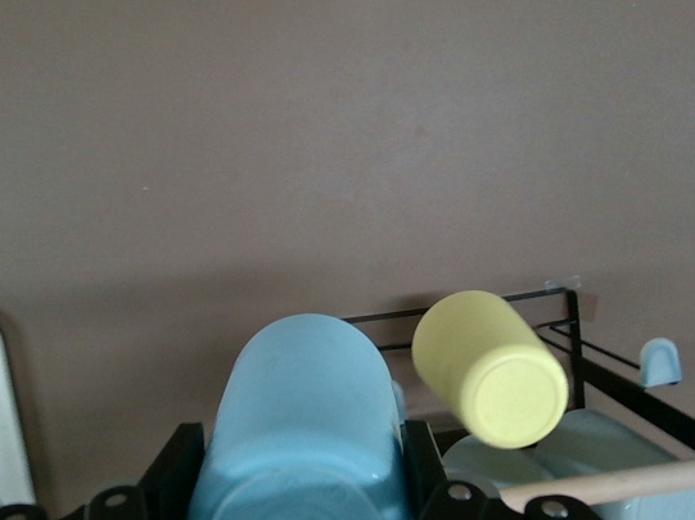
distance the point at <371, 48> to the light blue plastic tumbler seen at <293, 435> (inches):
13.4
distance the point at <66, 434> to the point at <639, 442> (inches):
16.5
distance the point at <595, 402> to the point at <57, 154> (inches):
19.3
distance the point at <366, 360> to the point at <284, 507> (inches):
2.8
